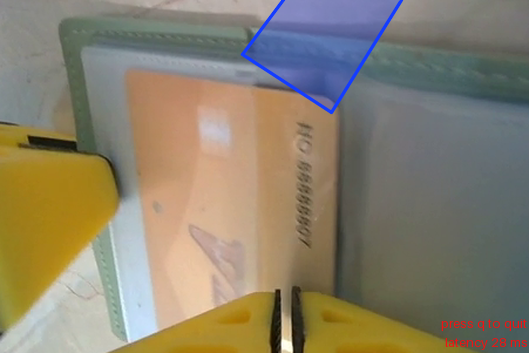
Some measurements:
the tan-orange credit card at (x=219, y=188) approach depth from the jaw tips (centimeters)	2
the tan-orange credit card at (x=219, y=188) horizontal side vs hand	left
